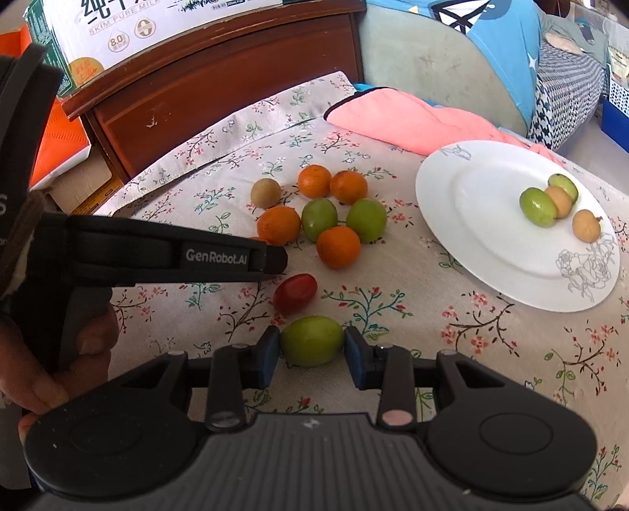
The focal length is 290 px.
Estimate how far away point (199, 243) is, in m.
0.094
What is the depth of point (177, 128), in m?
0.344
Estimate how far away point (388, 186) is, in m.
0.254
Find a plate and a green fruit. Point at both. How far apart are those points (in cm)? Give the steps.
Plate: at (484, 236), depth ≈ 19.4 cm
Green fruit: at (311, 340), depth ≈ 12.9 cm
Gap across the image ≈ 14.3 cm
Depth gap = 19.4 − 12.9 = 6.5 cm
Total distance = √(gap across the image² + depth gap²) = √(14.3² + 6.5²) = 15.7 cm
